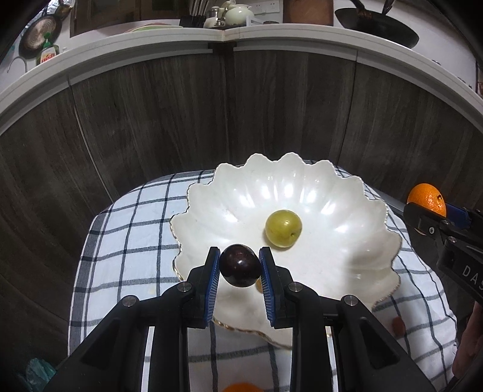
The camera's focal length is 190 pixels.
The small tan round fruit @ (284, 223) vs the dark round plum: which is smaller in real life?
the dark round plum
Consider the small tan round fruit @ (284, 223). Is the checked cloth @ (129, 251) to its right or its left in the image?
left
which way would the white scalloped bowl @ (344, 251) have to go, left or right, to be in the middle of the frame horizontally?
left
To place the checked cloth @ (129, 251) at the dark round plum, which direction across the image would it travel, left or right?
right
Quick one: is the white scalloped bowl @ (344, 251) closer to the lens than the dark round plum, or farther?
farther
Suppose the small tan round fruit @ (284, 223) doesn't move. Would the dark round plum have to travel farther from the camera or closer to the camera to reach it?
farther
